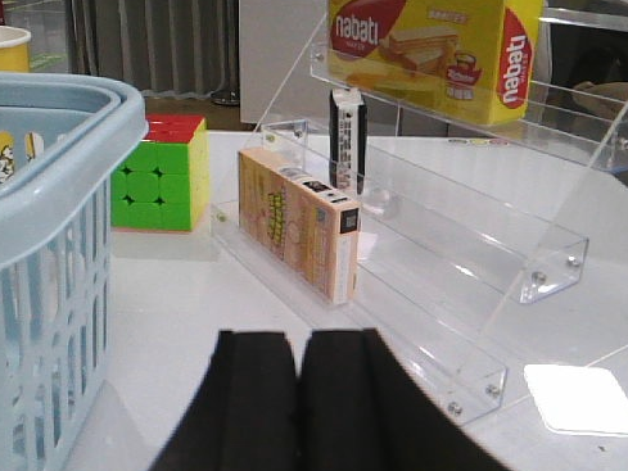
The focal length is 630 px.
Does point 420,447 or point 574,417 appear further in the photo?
point 574,417

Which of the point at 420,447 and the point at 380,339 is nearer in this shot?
the point at 420,447

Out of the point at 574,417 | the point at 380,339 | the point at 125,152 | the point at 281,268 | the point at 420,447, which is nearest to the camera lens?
the point at 420,447

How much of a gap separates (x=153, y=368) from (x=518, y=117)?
0.31 meters

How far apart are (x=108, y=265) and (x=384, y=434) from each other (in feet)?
1.01

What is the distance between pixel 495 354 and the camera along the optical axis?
1.492 feet

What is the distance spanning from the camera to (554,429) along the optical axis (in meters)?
0.39

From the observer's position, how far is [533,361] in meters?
0.45

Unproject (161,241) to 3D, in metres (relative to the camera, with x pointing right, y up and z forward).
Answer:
(-0.143, -0.006, 0.589)

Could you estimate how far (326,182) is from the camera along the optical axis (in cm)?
50.8

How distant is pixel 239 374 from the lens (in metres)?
0.10

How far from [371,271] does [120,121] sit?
29.6cm

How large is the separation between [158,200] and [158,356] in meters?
0.20

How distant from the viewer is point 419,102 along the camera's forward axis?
0.49 m

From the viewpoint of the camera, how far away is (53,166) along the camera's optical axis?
23.1 cm

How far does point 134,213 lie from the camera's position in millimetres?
599

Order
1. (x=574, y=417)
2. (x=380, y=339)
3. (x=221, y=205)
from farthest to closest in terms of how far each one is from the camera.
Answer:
(x=221, y=205) → (x=574, y=417) → (x=380, y=339)

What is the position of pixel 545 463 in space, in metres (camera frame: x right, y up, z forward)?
(0.128, -0.127, 0.367)

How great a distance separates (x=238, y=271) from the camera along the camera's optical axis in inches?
21.50

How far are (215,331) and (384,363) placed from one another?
37.5 cm

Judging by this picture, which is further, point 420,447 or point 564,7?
point 564,7

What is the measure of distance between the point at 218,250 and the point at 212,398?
492 millimetres

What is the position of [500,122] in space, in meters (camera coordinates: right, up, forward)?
(0.130, 0.079, 0.445)
